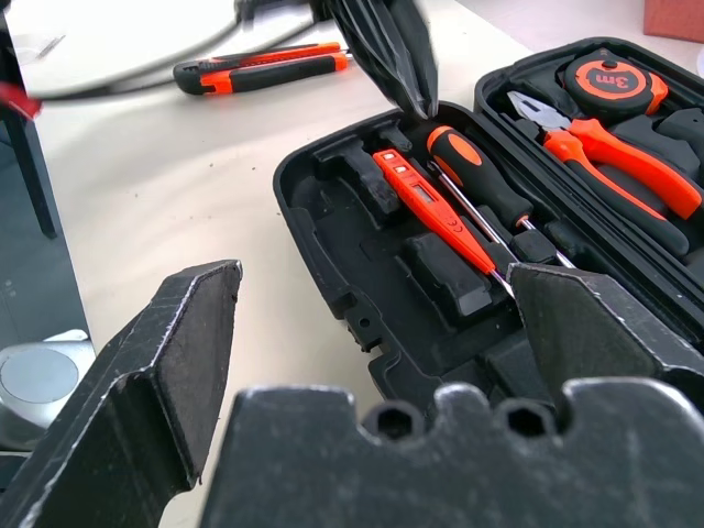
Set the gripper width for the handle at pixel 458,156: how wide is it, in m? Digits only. 0.022
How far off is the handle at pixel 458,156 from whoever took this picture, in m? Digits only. 0.264
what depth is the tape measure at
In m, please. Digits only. 0.289
